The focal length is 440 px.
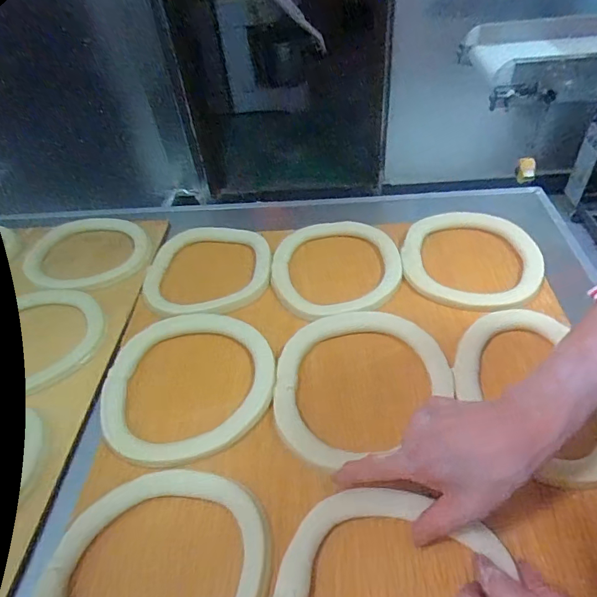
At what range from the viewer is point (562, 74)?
1152mm

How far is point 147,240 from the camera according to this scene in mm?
667

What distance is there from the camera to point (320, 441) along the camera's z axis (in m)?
0.405

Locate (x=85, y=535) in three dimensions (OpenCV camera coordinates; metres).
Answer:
(-0.176, 0.196, 0.367)

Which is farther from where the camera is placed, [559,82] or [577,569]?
[559,82]

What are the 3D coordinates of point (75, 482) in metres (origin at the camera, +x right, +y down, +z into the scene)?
(-0.211, 0.173, 0.420)

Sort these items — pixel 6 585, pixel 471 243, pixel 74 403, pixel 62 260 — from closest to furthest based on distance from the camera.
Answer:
pixel 6 585 < pixel 74 403 < pixel 471 243 < pixel 62 260

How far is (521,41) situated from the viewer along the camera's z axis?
1429 millimetres

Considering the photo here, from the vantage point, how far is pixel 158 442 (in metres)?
0.428

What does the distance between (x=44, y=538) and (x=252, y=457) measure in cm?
19.0

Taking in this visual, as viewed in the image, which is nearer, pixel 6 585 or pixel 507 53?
pixel 6 585

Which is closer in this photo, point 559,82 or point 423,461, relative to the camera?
point 423,461

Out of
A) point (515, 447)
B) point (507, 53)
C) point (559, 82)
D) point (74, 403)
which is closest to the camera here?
point (515, 447)

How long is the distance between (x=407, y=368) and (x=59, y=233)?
0.573 m

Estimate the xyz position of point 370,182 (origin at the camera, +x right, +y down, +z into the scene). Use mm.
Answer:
(352, -569, 2180)

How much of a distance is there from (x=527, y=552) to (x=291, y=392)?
0.232 m

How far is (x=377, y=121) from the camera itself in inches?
77.20

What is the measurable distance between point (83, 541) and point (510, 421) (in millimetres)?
347

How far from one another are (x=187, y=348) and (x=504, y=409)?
1.105ft

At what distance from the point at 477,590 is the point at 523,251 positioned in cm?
41.6

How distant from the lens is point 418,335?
1.579 ft

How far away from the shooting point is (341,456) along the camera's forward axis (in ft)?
1.287

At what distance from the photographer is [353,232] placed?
24.89 inches
